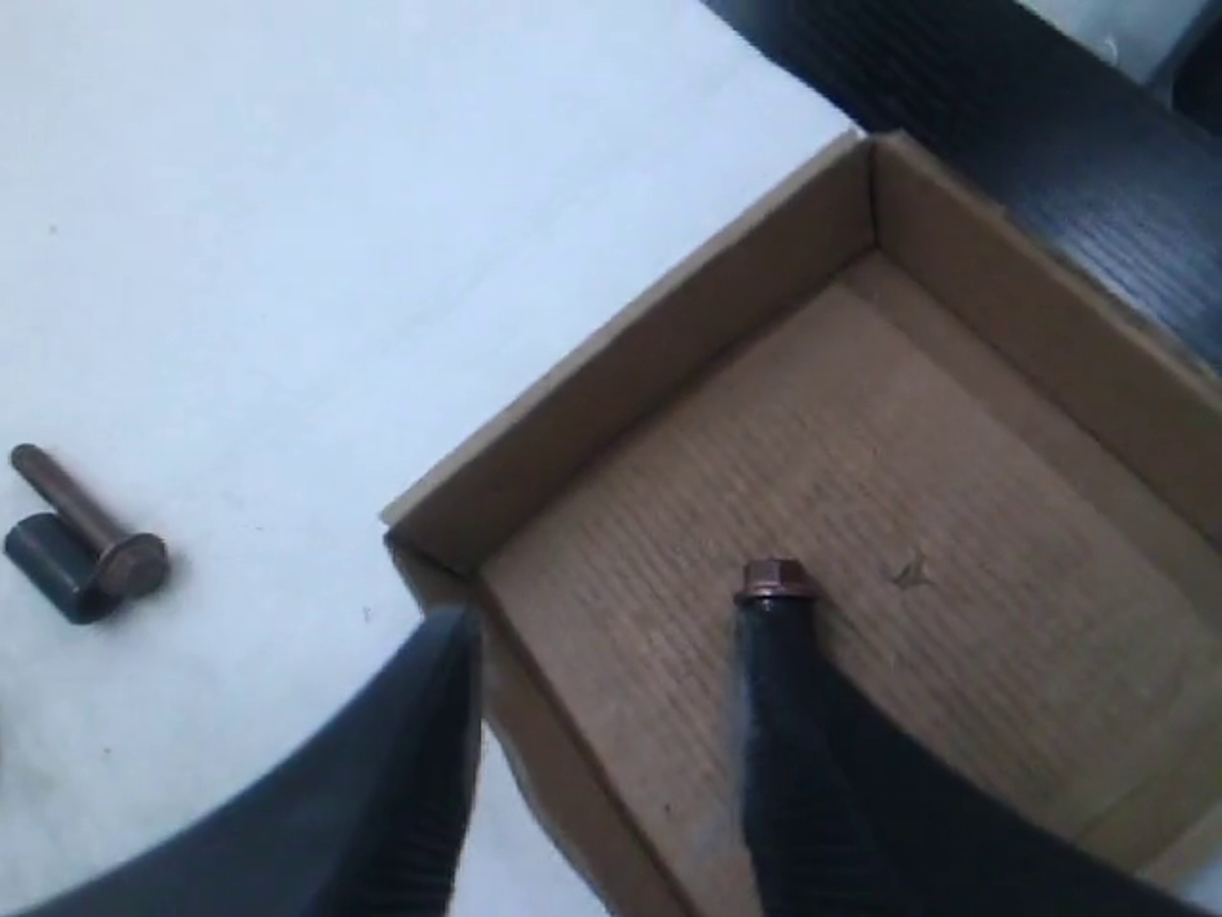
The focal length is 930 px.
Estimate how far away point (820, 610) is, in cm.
23.4
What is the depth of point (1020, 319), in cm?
23.3
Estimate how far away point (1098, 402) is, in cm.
22.5
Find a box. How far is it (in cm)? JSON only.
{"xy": [631, 381], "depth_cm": 24.8}
